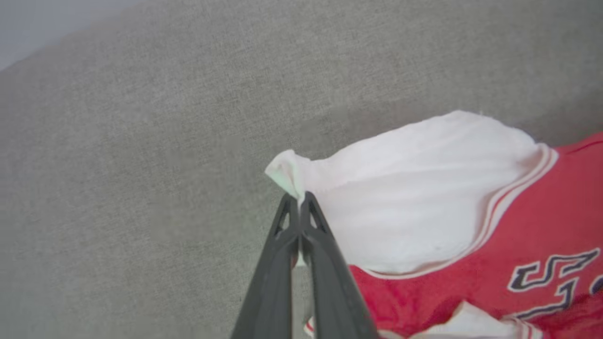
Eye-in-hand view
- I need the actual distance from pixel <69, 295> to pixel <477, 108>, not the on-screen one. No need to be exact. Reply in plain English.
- Around 389 millimeters.
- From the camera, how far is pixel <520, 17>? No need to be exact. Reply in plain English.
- About 196 millimeters.
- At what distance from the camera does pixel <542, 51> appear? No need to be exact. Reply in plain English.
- Approximately 197 millimeters.
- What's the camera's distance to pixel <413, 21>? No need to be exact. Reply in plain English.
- Roughly 199 millimeters from the viewpoint.
